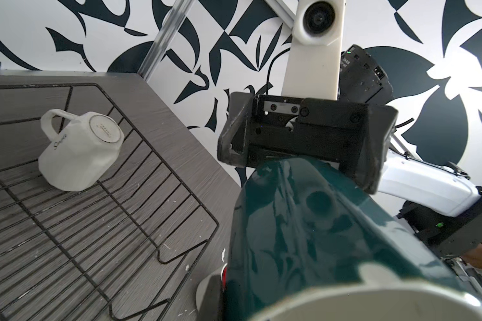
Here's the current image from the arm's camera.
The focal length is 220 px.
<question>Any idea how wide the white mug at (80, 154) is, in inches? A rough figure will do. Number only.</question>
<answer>4</answer>
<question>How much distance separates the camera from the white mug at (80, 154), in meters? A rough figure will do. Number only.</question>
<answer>0.30</answer>
